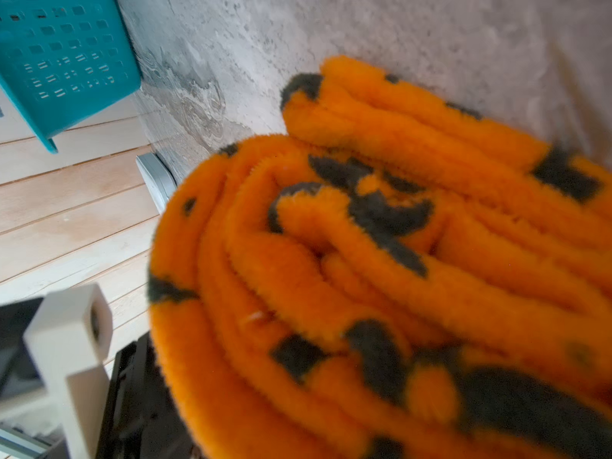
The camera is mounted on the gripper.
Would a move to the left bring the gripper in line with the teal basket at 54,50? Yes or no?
Yes
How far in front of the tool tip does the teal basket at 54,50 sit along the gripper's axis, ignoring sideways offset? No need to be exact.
18 cm
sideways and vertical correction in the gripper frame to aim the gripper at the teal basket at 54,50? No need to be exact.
22 cm left and 11 cm up
